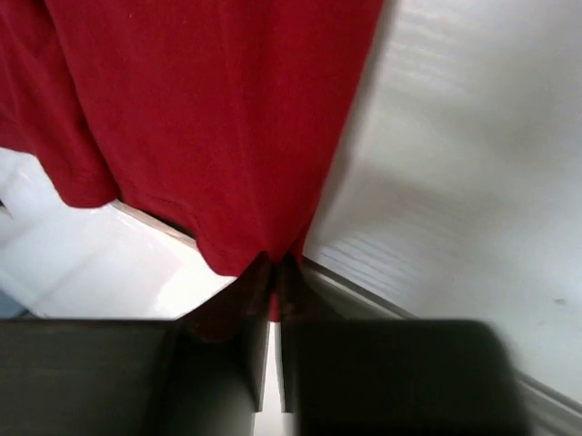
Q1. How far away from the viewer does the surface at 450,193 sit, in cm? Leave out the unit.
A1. 10.1

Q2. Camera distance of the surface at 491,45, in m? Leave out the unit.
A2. 0.075

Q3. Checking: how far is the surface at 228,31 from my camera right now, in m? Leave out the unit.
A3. 0.101

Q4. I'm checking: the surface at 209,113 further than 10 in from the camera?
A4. No.

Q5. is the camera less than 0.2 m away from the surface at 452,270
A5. Yes.

